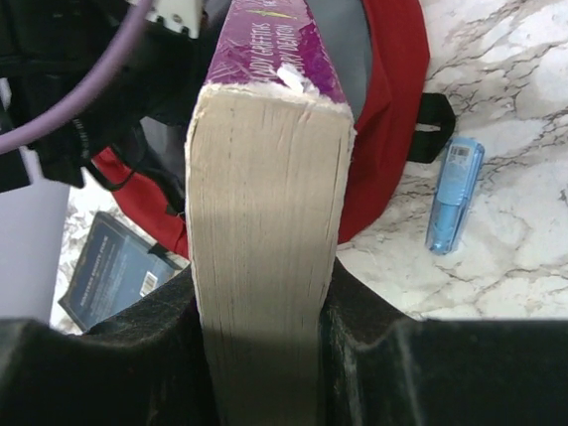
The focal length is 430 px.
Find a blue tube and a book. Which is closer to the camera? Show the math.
Blue tube: at (454, 195), depth ≈ 30.7 cm
Book: at (267, 178), depth ≈ 6.7 cm
Compare the depths: 6.7 < 30.7
Closer: book
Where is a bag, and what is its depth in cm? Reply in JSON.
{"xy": [386, 69], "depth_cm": 32.0}
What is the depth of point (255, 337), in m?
0.082
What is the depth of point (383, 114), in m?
0.317
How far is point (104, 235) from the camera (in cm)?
59.2
